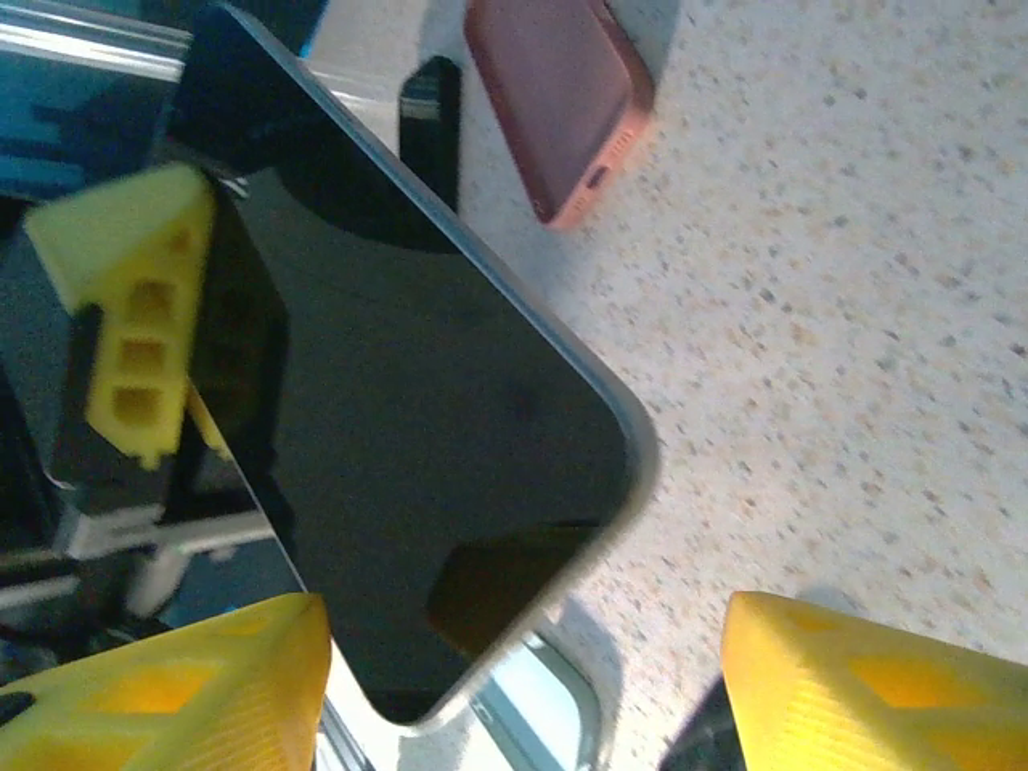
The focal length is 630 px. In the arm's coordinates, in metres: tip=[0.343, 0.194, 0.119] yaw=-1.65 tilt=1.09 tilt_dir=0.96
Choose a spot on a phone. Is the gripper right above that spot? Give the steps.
Phone: at (440, 456)
Going straight down, the gripper lands at: (525, 625)
Offset right in the picture: about -0.010 m
Offset up in the picture: about 0.024 m
Picture right, in the arm's axes = (cos(yaw), sin(yaw)) = (cos(-1.65), sin(-1.65)) = (-0.079, -0.997)
Picture up, in the arm's axes = (-sin(yaw), cos(yaw)) = (0.997, -0.079)
Move = offset right * picture right + offset up * picture up = -0.010 * (-0.079, -0.997) + 0.024 * (0.997, -0.079) = (0.025, 0.008) m
New position = tip + move = (0.343, 0.194) + (0.025, 0.008) = (0.368, 0.202) m
Length of the move = sqrt(0.025^2 + 0.008^2) = 0.026 m
Lined up (within 0.02 m)? 0.026 >= 0.02, so no
